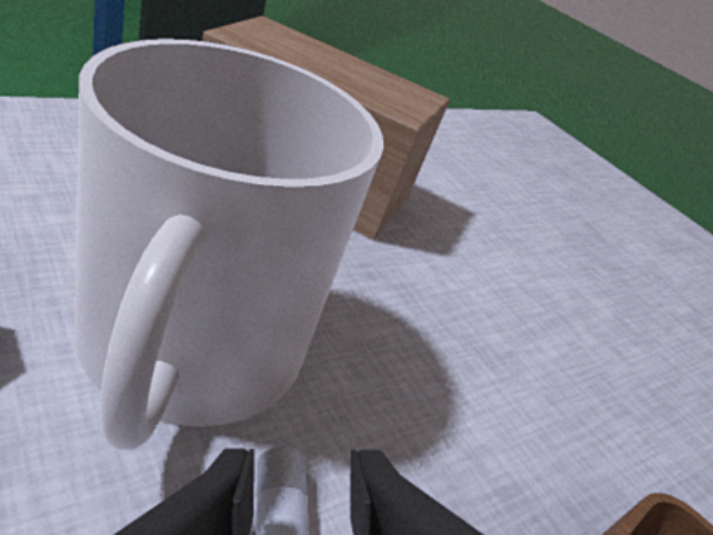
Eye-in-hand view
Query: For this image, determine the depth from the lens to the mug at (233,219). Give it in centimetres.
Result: 13.4 cm
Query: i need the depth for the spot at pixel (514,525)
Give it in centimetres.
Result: 19.2 cm
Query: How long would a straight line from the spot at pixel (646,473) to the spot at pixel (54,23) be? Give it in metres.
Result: 2.249 m
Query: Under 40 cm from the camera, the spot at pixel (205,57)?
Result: Yep
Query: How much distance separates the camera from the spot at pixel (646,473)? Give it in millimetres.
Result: 229 mm
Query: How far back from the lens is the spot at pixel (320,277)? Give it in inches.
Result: 6.5 in
